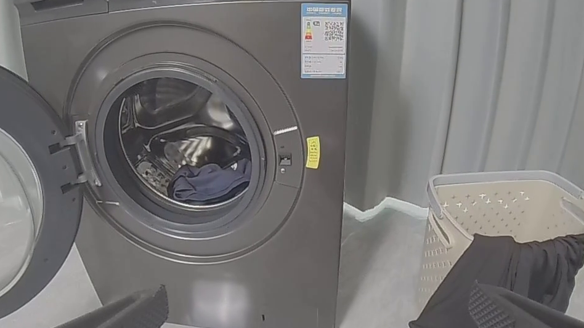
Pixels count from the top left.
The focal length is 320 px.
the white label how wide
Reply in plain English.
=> Just about 0.068 metres.
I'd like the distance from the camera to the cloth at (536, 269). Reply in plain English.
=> The camera is 0.466 metres from the cloth at (536, 269).
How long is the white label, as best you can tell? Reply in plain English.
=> I make the white label about 0.110 metres.
